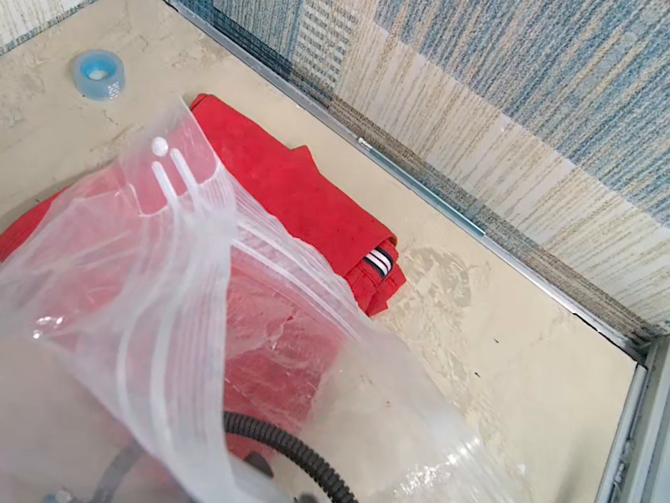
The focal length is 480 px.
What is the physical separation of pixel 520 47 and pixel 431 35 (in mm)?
86

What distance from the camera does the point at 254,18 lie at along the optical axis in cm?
59.8

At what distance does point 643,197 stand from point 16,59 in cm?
63.6

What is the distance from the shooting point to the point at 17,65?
19.10 inches

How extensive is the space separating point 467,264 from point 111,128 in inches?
15.52

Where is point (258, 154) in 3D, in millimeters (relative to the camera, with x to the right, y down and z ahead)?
(-78, -89, 466)

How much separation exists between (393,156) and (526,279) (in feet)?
0.673

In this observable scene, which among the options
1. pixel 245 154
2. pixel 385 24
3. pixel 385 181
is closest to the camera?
pixel 245 154

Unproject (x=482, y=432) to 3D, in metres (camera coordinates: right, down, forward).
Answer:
(0.128, 0.149, 0.443)

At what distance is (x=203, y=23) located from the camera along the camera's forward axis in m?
0.600

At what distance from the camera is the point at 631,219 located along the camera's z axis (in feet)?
1.569

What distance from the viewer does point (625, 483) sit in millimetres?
461

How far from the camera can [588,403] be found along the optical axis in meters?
0.484

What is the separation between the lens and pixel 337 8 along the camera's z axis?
1.712ft

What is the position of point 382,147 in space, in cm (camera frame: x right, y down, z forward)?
(5.5, -12.2, 60.9)

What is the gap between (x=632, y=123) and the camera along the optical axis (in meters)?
0.421

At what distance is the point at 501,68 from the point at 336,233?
8.25 inches

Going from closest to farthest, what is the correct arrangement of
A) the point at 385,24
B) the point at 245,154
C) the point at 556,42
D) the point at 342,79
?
the point at 556,42 < the point at 245,154 < the point at 385,24 < the point at 342,79

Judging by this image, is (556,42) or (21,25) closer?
(556,42)

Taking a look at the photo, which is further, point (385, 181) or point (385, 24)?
point (385, 181)

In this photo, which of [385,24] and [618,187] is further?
[385,24]

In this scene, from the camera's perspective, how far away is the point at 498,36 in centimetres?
44.0

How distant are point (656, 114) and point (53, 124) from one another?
1.790ft
